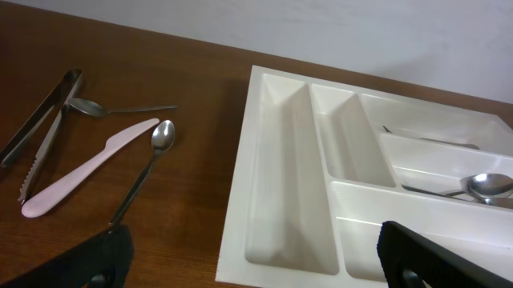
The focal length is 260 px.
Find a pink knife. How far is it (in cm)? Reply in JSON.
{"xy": [49, 197], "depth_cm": 23.4}
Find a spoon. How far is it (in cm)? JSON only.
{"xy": [163, 137], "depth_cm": 30.7}
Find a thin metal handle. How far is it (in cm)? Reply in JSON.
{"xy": [132, 193], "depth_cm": 26.1}
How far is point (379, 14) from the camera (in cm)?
53.4
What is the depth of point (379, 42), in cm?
57.2
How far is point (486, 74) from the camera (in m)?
0.604
